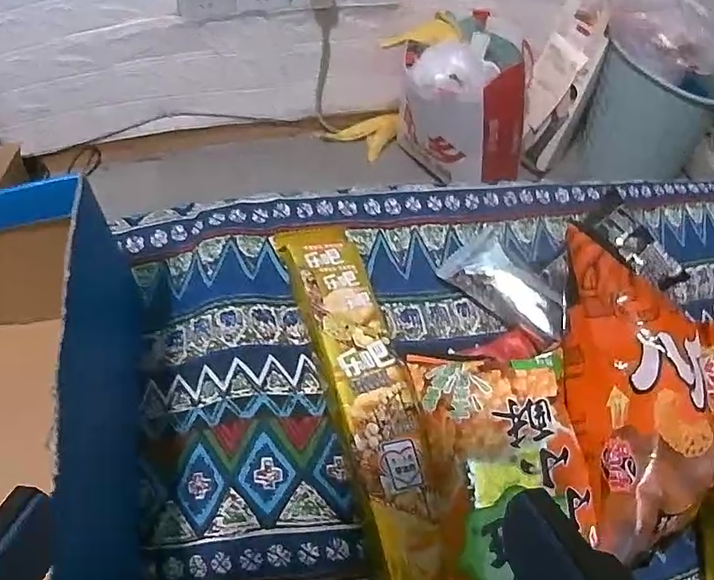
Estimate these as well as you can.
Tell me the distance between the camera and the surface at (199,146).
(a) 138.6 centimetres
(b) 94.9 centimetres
(b) 94.9 centimetres
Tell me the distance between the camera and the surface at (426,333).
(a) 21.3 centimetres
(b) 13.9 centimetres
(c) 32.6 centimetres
(c) 32.6 centimetres
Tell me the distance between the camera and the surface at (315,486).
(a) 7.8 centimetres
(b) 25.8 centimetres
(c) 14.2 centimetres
(b) 25.8 centimetres
